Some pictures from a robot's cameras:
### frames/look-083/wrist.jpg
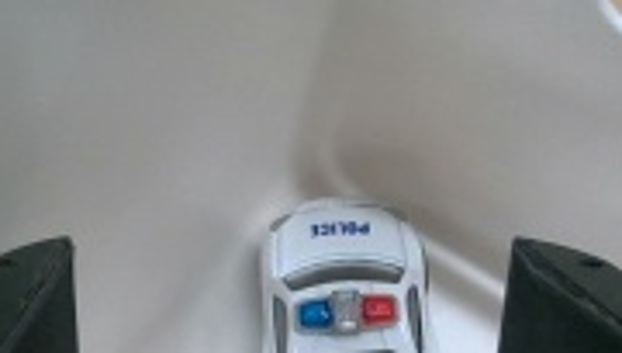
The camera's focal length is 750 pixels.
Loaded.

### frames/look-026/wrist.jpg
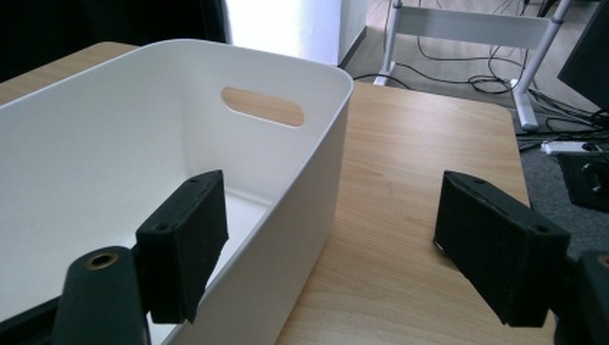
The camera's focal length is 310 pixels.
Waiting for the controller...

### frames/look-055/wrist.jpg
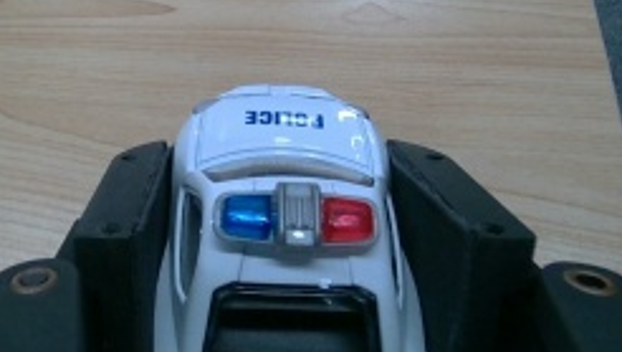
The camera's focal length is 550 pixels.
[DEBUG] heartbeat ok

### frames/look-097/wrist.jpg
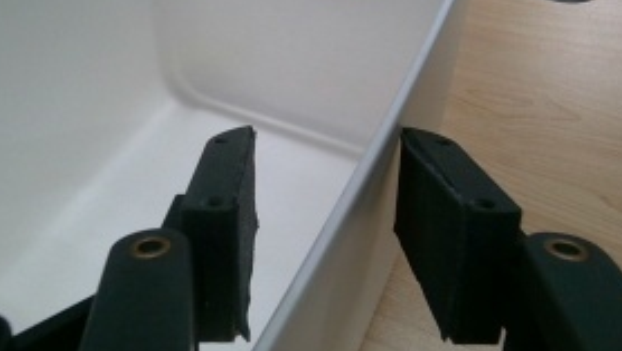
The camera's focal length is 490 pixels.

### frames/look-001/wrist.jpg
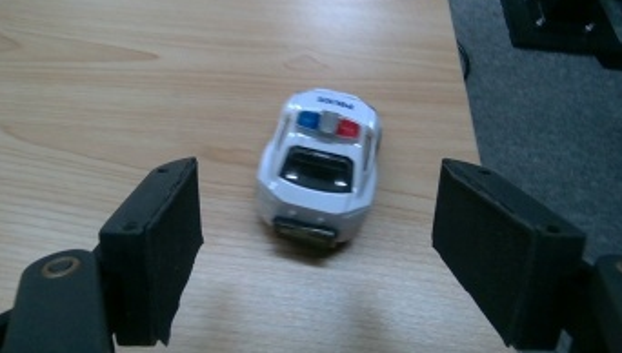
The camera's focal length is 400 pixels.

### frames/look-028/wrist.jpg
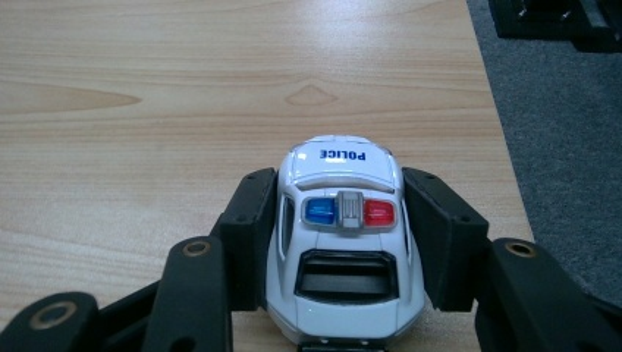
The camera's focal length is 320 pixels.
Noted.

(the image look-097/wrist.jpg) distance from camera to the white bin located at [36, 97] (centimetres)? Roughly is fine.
Estimated at 22 cm.

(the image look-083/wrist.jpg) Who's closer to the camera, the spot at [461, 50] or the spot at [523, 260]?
The spot at [523, 260] is closest.

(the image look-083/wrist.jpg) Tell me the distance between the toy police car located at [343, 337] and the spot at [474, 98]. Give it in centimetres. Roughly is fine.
6 cm

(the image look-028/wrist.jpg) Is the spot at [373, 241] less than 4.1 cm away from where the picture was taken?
no

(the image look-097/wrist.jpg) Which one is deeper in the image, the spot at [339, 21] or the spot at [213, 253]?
The spot at [339, 21] is farther.

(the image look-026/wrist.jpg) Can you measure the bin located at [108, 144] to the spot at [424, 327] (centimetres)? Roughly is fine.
Estimated: 28 cm.

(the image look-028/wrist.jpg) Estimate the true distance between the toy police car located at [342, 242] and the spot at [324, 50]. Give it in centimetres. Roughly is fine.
Best guess: 10 cm.

